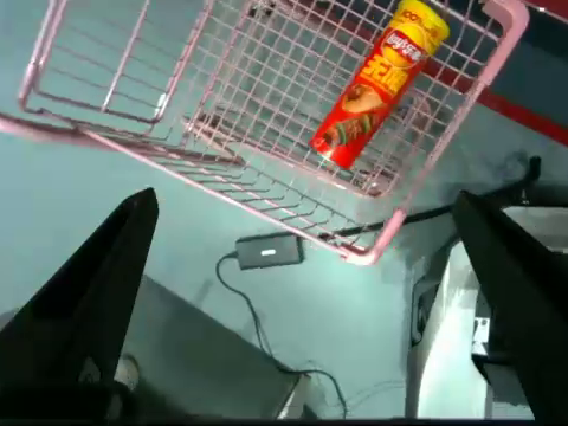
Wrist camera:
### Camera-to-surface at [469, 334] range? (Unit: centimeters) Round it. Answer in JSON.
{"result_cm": 90}

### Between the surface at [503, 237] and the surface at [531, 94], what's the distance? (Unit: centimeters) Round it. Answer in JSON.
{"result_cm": 102}

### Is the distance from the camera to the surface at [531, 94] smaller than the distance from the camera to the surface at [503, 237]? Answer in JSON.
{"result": false}

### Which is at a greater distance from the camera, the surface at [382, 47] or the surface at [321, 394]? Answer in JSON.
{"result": "surface at [321, 394]"}

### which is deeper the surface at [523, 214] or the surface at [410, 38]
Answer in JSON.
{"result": "surface at [523, 214]"}

